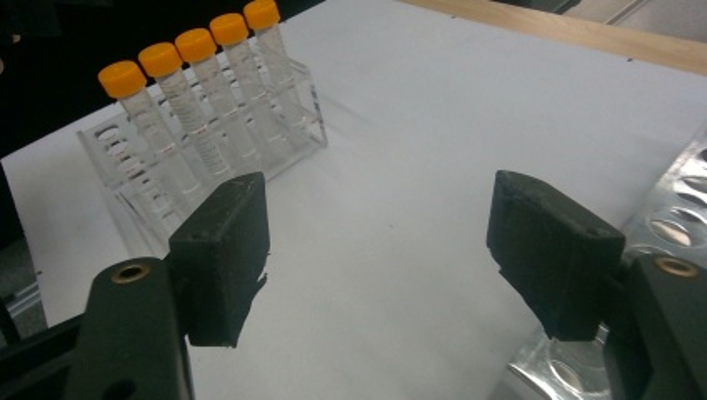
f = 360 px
how wide the orange cap at 120,79 is in centimeters?
My estimate is 2.1 centimeters.

